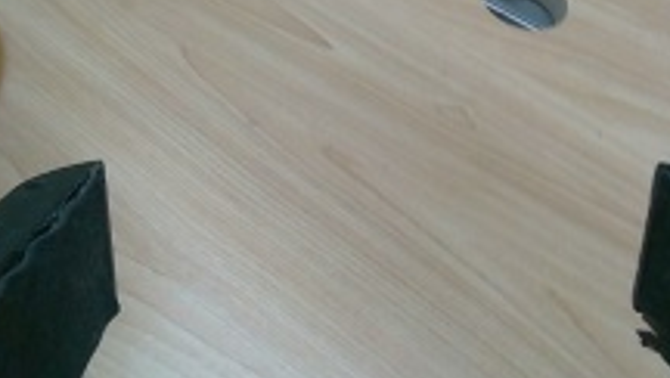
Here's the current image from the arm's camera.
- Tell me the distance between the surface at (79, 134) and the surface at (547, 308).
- Around 21.8cm.
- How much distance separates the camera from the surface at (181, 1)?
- Around 35.1cm.
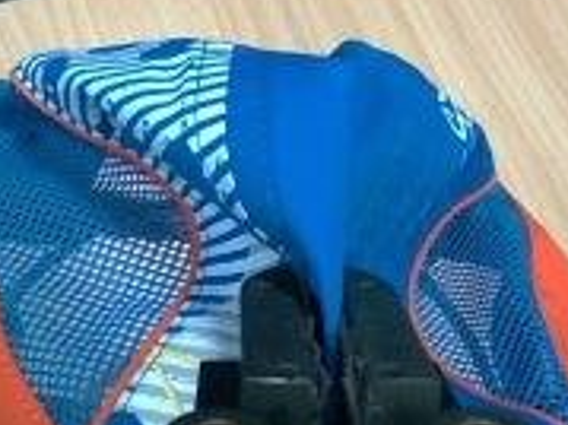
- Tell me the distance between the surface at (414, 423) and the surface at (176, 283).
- Around 6.2cm.
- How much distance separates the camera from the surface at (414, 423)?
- Around 7.7cm.
